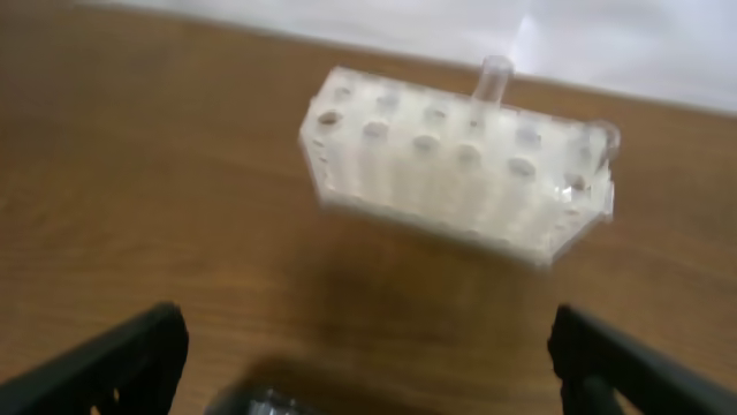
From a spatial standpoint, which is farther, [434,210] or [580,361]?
[434,210]

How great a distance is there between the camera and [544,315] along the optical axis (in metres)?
0.26

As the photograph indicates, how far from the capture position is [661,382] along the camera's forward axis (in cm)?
6.2

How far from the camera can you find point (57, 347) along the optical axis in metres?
0.27

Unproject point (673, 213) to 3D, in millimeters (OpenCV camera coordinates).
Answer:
(240, 2, 293)

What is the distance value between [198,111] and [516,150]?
0.30 m

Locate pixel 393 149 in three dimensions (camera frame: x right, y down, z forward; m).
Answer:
(0.015, -0.038, 0.227)

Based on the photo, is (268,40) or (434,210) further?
(268,40)

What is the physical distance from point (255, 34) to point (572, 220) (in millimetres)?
377

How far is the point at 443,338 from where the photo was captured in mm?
259

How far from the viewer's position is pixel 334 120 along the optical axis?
239 mm

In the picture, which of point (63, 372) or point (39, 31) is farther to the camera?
point (39, 31)

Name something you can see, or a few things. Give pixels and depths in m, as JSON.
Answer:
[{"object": "white rack", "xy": [448, 173], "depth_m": 0.222}]

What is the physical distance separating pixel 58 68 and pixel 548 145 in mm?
498

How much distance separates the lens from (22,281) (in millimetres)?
293

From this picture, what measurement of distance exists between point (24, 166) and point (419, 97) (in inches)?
14.57

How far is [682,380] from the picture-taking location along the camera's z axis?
6.0 centimetres

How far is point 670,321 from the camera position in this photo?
0.26 meters
